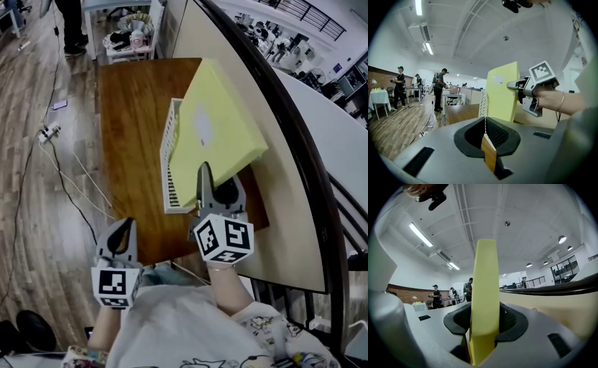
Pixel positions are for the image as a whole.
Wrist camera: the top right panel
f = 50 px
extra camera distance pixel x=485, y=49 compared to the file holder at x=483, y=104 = 2.60 meters
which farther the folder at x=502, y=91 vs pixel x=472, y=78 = Pixel x=472, y=78
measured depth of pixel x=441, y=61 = 3.36 meters
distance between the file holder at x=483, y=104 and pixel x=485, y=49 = 3.84 meters
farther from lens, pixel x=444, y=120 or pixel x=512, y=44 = Pixel x=512, y=44
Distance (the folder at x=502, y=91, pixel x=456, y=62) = 5.06 meters
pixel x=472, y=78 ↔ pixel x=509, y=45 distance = 4.36 meters
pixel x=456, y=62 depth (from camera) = 4.00 meters
